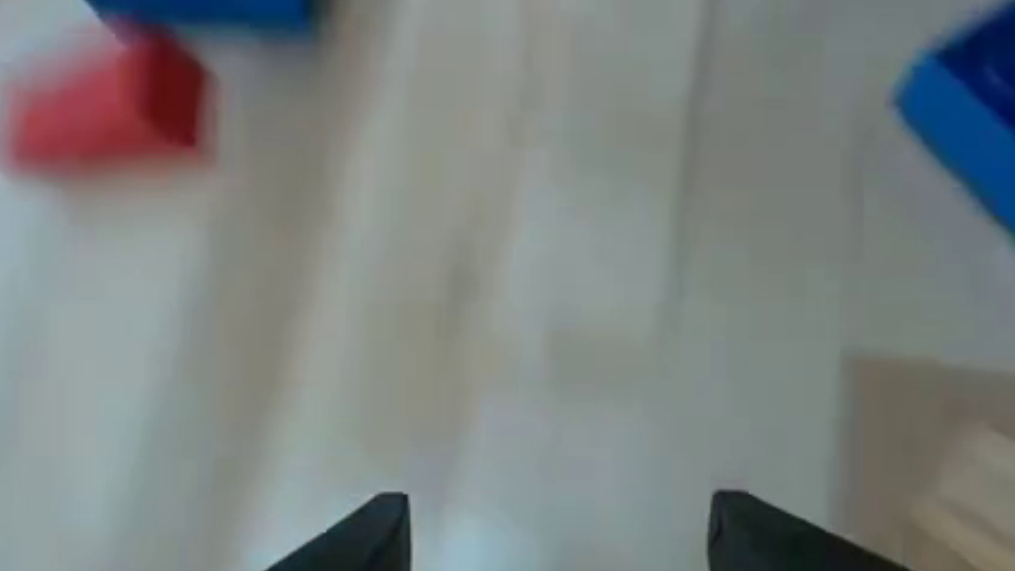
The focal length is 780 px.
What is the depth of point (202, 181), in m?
0.217
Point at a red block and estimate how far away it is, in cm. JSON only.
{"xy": [104, 111], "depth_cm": 20.1}
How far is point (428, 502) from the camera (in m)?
0.187
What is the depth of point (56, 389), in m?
0.203
